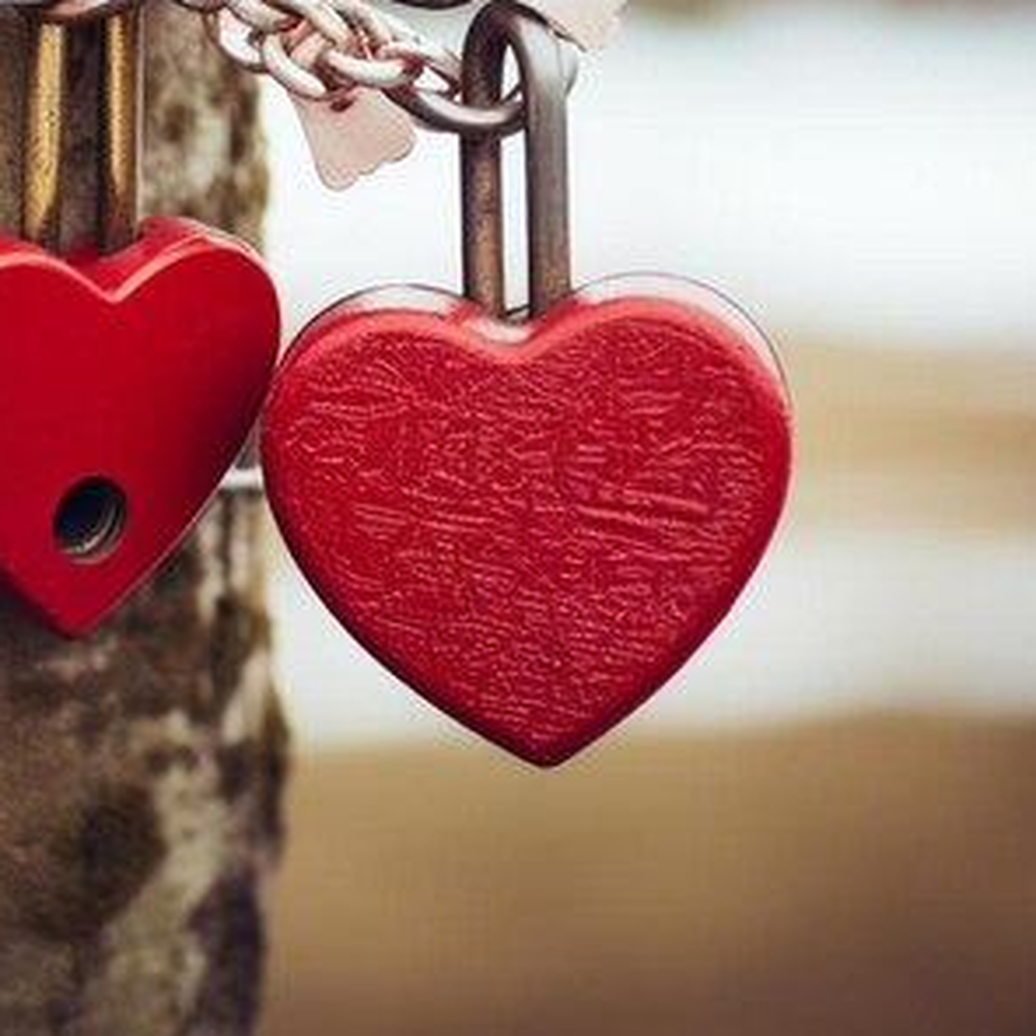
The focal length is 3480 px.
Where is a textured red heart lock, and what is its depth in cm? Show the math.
Pixel: (530, 453)
Edge pixels: (502, 5), (544, 761)
Size in the image = √((544 - 502)² + (761 - 5)²) = 757 px
True size ≈ 7.2 cm
Distance from the camera = focal length · true size / size in the image = 3480 · 7.2 / 757 = 33.1 cm
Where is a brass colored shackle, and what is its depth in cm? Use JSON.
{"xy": [57, 92], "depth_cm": 32.3}
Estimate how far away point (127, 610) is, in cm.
33.5
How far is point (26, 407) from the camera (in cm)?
32.2
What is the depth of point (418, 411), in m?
0.329
